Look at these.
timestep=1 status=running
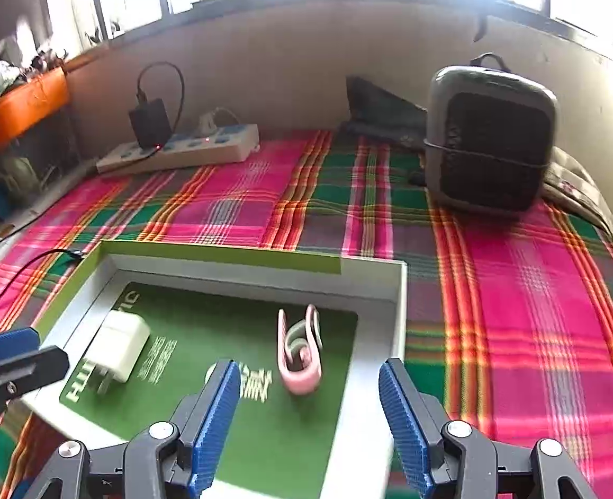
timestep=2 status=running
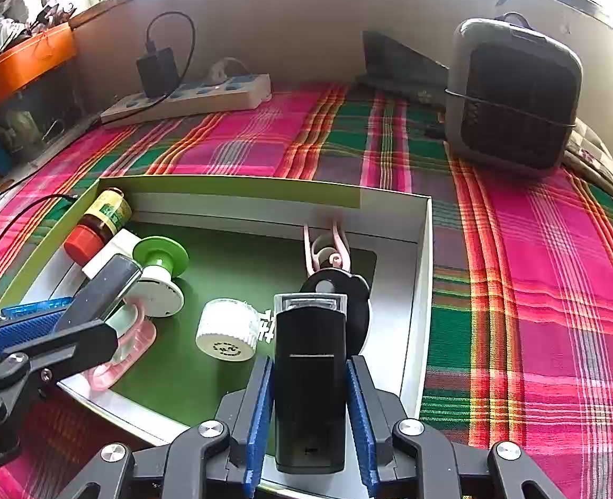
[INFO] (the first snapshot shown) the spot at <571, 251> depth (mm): 236
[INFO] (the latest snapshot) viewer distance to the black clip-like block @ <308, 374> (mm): 102
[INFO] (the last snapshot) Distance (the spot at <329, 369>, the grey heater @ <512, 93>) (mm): 250
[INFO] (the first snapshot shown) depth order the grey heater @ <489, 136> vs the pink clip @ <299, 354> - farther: grey heater
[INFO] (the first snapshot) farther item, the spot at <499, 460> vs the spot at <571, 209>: spot at <571, 209>
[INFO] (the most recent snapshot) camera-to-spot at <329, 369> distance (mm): 103
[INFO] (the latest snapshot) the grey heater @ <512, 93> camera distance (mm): 201
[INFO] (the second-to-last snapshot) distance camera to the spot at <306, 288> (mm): 210
